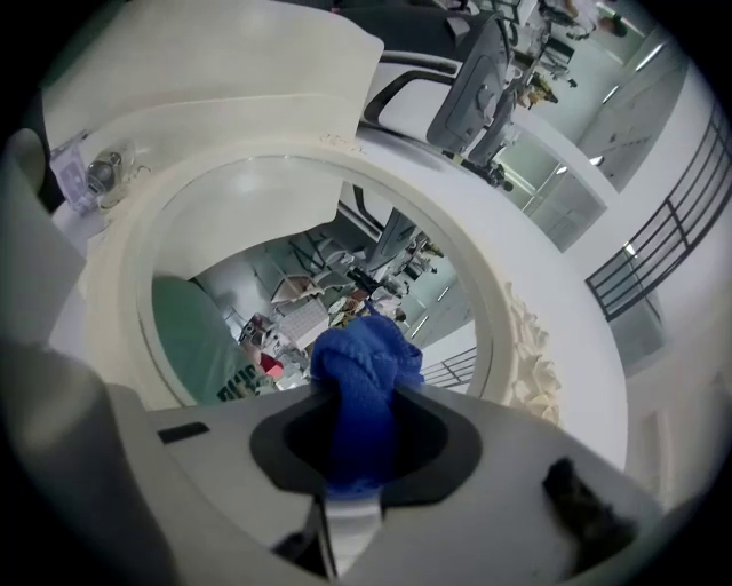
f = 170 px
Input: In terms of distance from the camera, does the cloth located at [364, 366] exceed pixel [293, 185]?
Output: No.
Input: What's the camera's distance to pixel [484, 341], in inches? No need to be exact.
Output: 8in.
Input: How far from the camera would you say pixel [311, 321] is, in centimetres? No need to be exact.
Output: 261cm.
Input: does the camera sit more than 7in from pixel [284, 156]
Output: Yes.
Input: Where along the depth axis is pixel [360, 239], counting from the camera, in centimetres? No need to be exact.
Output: 112cm.
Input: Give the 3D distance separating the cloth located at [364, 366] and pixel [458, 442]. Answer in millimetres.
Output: 58mm.
